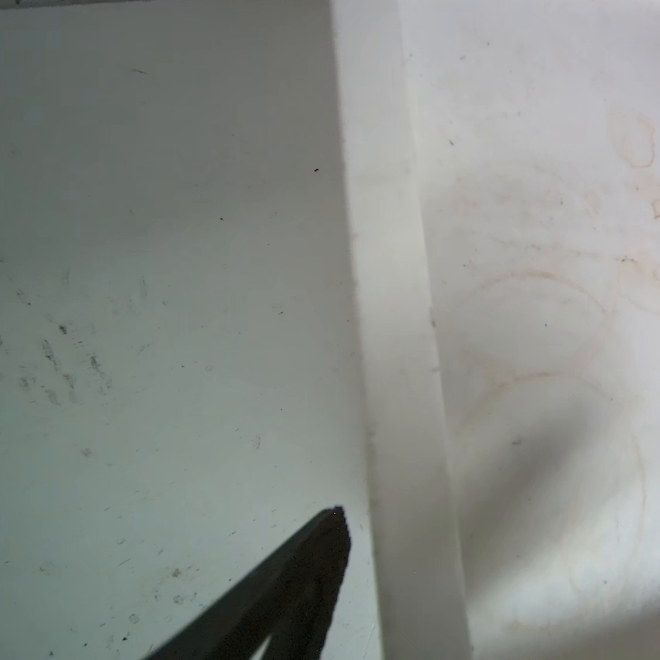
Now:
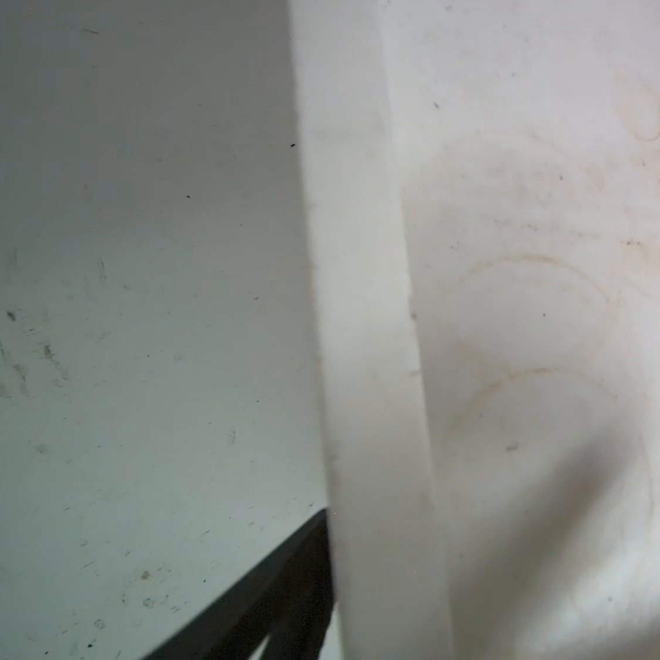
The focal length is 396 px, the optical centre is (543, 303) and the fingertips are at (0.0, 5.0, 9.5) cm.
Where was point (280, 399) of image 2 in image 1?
[300, 406]
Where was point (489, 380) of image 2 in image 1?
[497, 382]
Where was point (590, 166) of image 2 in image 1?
[588, 192]
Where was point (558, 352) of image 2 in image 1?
[558, 358]
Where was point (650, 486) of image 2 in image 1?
[643, 481]
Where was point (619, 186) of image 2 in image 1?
[614, 209]
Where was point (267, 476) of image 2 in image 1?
[288, 480]
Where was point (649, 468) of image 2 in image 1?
[642, 465]
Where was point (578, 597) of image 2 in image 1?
[576, 579]
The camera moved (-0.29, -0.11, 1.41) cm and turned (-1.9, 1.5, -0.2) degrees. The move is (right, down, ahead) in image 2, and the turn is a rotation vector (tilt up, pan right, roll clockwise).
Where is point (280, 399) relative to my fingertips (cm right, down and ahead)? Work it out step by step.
Same point in image 1: (300, 406)
Lens distortion: small
Corrected for the turn = (300, 406) rotated by (1.9, -1.5, 0.2) degrees = (287, 393)
Shift in x = 287 − 280 = 7 px, too small to triangulate
Depth ≈ 28.6 cm
Right of the camera ≈ -19.0 cm
Down from the camera ≈ 6.5 cm
From the fingertips = (right, down, depth) − fingertips = (-19.0, 6.5, 28.6) − (0.0, 5.0, 9.5) = (-19.0, 1.5, 19.1) cm
Between the fingers? no
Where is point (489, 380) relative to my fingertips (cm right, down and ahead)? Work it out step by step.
Same point in image 1: (497, 382)
Lens distortion: small, but non-square pixels can throw off triangulation
Depth ≈ 10.2 cm
Right of the camera = (x − centre x) × depth ÷ focal length = (489 − 543) × 10.2 ÷ 396 = -1.4 cm
Down from the camera = (y − centre y) × depth ÷ focal length = (380 − 303) × 10.2 ÷ 396 = 2.0 cm
From the fingertips = (right, down, depth) − fingertips = (-1.4, 2.0, 10.2) − (0.0, 5.0, 9.5) = (-1.4, -3.0, 0.7) cm
Between the fingers? no
